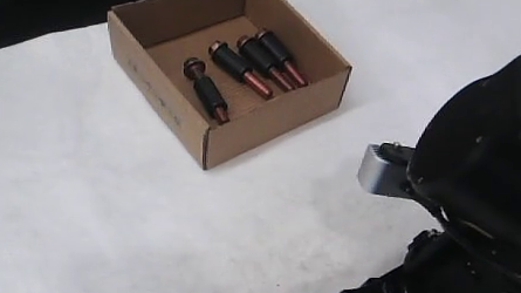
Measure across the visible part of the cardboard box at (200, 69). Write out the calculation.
True size ≈ 15.7 cm
Endpoints: (145, 96), (303, 20)
Apparent size = √((303 − 145)² + (96 − 20)²) = 175 px
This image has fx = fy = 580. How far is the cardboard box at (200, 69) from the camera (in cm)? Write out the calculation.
Depth = focal length × true size / apparent size = 580 × 15.7 / 175 = 52.0 cm
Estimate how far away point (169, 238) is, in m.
0.426
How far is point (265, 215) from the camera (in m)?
0.450
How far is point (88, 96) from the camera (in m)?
0.488
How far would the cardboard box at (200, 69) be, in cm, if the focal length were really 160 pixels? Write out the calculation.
Depth = focal length × true size / apparent size = 160 × 15.7 / 175 = 14.4 cm
